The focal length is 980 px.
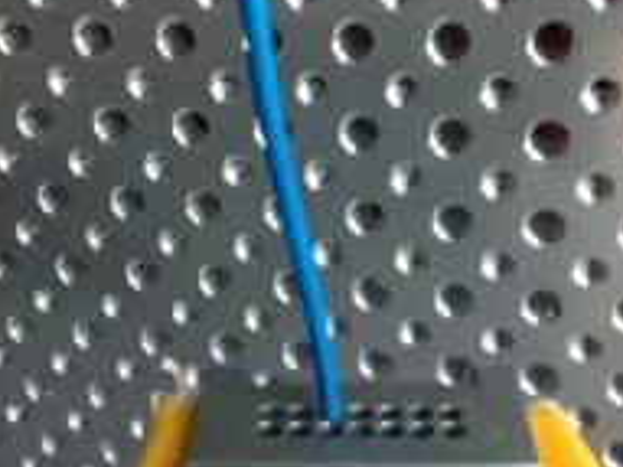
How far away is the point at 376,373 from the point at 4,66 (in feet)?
0.38

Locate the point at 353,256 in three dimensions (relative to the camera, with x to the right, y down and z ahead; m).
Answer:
(0.010, 0.005, 0.230)

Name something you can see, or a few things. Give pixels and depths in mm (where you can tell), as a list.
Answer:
- grey connector (363,445): 120 mm
- blue cable (282,148)

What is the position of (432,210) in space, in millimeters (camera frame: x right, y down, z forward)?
(27, -5, 219)

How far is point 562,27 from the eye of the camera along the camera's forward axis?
194 mm

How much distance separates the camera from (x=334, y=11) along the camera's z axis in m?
0.20

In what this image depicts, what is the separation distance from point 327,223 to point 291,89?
32 mm

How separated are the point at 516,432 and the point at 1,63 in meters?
0.16

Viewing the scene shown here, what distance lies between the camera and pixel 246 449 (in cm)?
12.1

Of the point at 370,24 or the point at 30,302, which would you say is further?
the point at 30,302

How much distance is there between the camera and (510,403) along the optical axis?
12.7 centimetres

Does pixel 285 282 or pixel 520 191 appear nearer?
pixel 520 191

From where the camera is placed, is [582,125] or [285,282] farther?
[285,282]

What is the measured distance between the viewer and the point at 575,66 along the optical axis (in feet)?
0.64

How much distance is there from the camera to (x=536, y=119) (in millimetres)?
202

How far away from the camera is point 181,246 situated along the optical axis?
0.25 meters

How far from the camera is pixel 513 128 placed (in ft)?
0.67

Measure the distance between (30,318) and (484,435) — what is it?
17.8 centimetres
